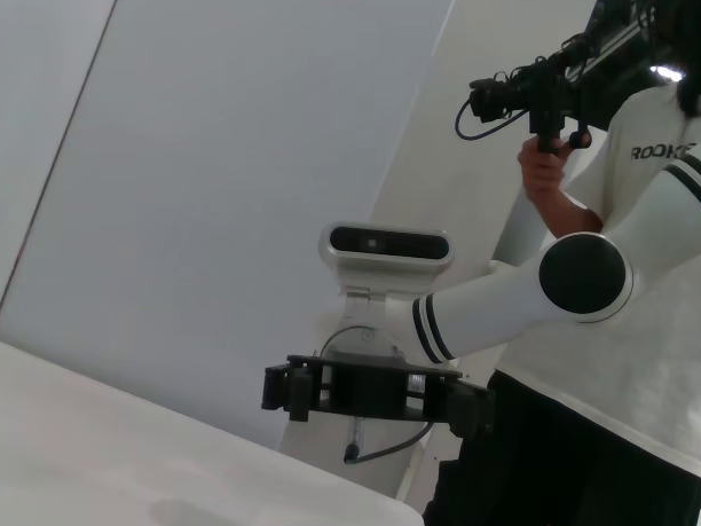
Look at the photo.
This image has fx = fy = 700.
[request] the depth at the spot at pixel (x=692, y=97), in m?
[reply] 1.058
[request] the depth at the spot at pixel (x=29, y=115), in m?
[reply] 0.818
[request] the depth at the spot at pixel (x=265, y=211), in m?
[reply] 0.929
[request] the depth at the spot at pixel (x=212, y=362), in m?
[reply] 0.933
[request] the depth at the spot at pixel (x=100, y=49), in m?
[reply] 0.903
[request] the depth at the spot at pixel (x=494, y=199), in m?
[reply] 1.931
